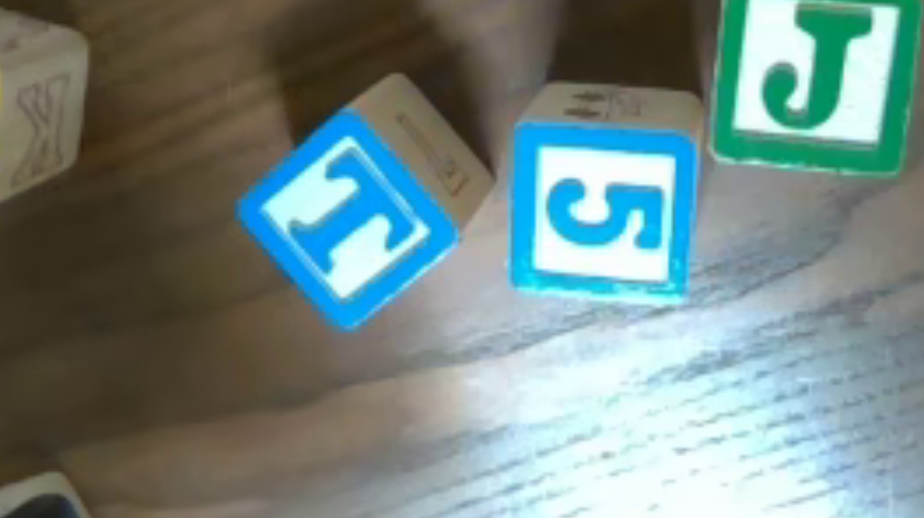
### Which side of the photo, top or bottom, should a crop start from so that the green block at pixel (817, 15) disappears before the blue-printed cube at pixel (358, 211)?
Top

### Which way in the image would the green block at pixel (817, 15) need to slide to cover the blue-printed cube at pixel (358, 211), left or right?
Left

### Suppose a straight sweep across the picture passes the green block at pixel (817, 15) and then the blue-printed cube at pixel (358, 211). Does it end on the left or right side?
Left

